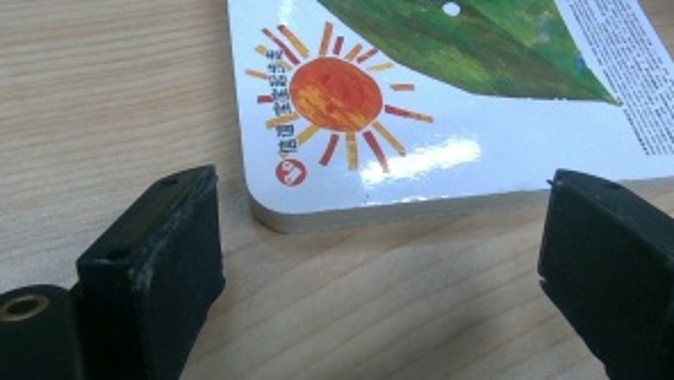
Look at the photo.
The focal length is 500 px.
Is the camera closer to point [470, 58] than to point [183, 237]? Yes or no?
no
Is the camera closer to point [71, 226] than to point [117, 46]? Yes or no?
yes
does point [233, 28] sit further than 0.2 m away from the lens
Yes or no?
no
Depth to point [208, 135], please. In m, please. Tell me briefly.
Maybe 0.127 m.
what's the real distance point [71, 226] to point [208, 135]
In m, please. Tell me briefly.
They're about 0.038 m apart.
